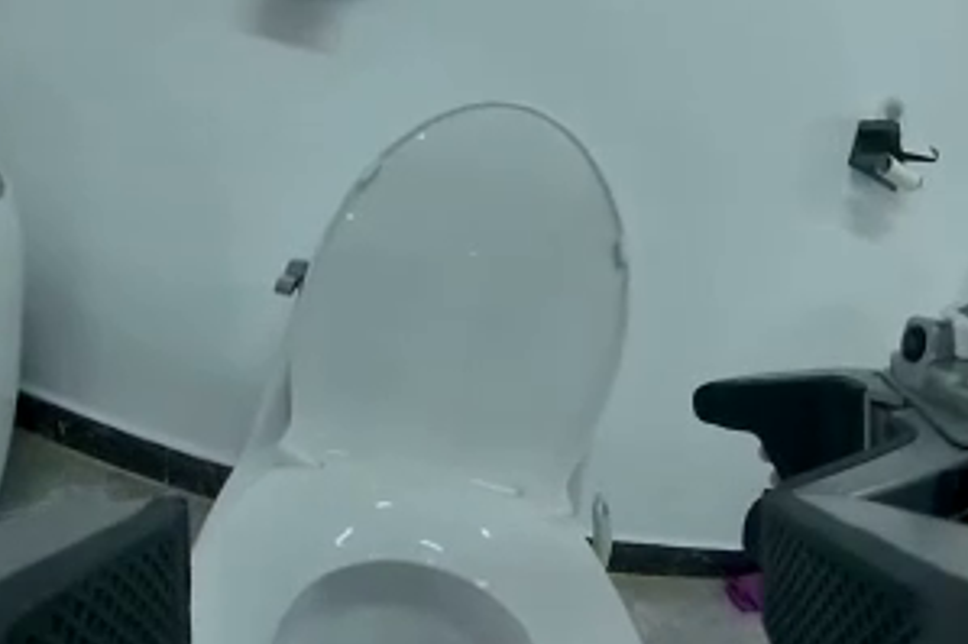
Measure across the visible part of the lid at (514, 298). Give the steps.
Real span ≈ 34.6 cm
Opposite edges: (310, 263), (626, 318)
Span in the image = √((626 - 310)² + (318 - 263)²) = 321 px
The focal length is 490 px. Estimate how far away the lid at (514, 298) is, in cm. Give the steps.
Depth = focal length · real span / span in the image = 490 · 34.6 / 321 = 52.8 cm
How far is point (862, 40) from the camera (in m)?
0.819
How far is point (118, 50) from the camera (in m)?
0.680
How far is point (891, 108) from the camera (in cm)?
77.7
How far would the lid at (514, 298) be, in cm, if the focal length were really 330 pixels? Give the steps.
Depth = focal length · real span / span in the image = 330 · 34.6 / 321 = 35.6 cm
